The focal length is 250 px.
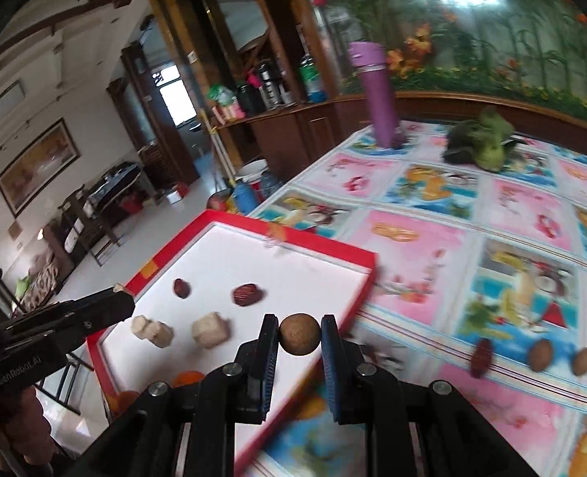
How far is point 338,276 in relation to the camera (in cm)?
23.3

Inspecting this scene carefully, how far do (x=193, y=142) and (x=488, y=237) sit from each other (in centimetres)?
456.8

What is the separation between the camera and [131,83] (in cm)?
250.7

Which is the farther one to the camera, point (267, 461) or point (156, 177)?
point (156, 177)

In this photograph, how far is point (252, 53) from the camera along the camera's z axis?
5.408 feet

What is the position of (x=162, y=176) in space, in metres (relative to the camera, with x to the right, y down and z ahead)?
(-2.195, -1.075, 3.695)

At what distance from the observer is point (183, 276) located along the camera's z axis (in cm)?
29.6

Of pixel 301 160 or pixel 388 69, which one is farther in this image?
pixel 301 160

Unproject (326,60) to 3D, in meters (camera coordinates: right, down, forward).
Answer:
(0.180, -1.027, 1.160)

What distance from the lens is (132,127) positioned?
3.634m

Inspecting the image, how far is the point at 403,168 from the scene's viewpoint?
0.368 metres

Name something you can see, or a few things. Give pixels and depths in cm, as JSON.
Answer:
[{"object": "purple bottle", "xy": [377, 92], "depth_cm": 39.1}, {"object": "date", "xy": [481, 357], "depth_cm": 12.0}, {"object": "round brown fruit", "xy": [300, 334], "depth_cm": 10.5}, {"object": "green leafy vegetable", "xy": [485, 142], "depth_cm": 27.0}]

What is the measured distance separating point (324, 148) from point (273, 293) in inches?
55.20

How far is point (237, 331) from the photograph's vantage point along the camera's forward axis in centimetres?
21.2

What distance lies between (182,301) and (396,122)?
1.560 feet

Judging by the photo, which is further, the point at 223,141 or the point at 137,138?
the point at 137,138

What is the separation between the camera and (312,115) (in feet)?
4.431

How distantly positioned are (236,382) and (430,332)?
15.8cm
